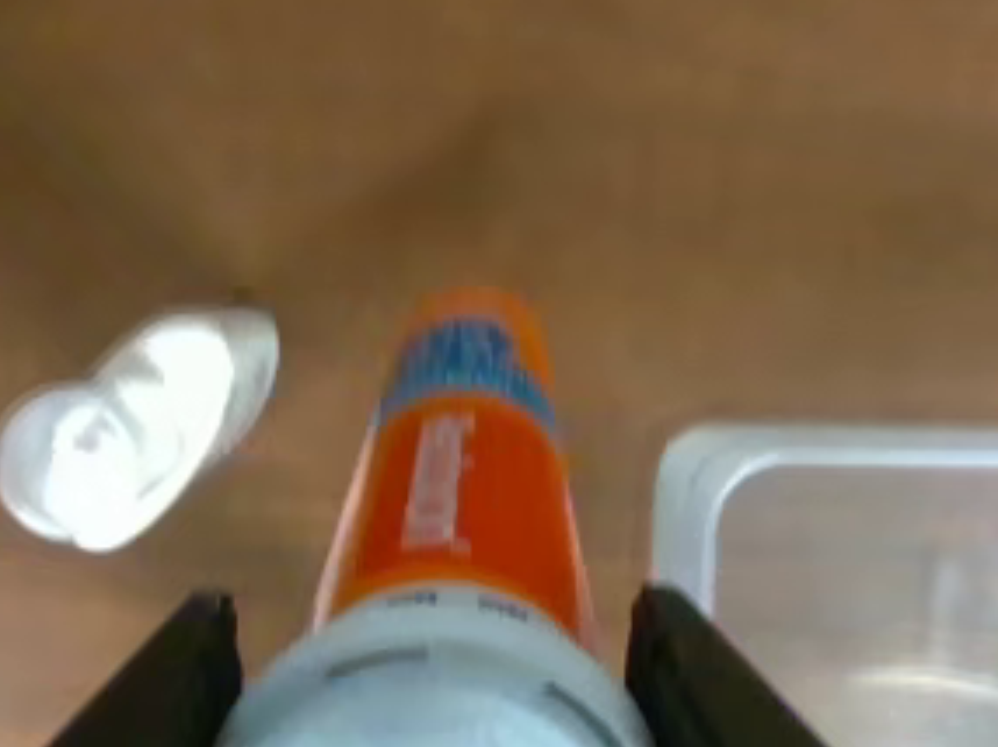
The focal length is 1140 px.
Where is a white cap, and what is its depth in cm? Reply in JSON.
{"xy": [106, 441], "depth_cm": 22.6}
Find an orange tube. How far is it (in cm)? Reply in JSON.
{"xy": [455, 511], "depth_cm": 10.6}
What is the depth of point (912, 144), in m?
0.368
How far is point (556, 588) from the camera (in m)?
0.100
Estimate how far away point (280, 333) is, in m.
0.367
